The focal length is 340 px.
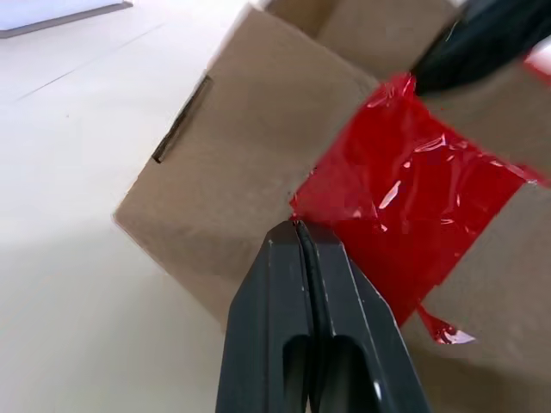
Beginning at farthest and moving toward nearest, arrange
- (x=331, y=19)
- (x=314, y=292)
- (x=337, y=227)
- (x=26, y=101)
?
(x=26, y=101) → (x=331, y=19) → (x=337, y=227) → (x=314, y=292)

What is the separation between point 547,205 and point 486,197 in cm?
1.4

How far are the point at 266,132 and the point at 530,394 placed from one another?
0.099 m

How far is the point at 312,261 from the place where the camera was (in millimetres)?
72

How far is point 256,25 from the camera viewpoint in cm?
10.4

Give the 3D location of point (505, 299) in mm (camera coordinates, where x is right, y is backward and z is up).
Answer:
(60, -87, -24)

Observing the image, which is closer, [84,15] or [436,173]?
[436,173]

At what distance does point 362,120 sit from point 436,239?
0.037 metres

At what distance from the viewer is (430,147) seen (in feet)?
0.282

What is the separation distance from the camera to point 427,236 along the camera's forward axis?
0.086 metres

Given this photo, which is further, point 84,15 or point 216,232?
point 84,15

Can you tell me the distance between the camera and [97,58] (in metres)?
0.250

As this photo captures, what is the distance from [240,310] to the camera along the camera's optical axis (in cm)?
6.2

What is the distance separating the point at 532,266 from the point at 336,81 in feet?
0.240

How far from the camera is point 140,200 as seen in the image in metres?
0.109

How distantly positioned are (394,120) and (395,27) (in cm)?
6.5

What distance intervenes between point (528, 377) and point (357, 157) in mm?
70

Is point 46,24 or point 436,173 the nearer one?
point 436,173

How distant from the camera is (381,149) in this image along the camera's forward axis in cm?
9.0

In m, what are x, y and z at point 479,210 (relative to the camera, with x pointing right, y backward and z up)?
(0.051, -0.083, -0.001)

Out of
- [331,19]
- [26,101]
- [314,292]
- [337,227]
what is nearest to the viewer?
[314,292]

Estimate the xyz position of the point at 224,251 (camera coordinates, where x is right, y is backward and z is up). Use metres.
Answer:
(-0.015, -0.103, -0.013)

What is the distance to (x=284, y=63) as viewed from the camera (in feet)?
0.342
